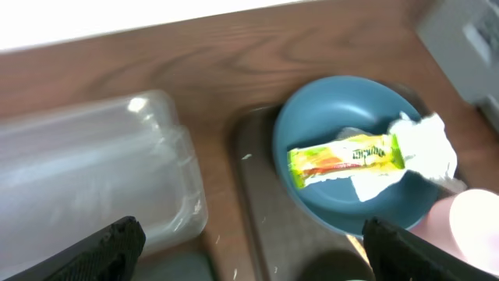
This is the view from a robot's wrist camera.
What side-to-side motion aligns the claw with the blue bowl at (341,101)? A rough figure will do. About 13 centimetres to the right.
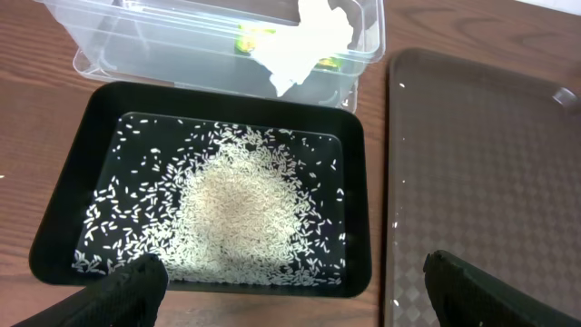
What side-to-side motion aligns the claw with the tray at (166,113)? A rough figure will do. About 14 centimetres to the left.
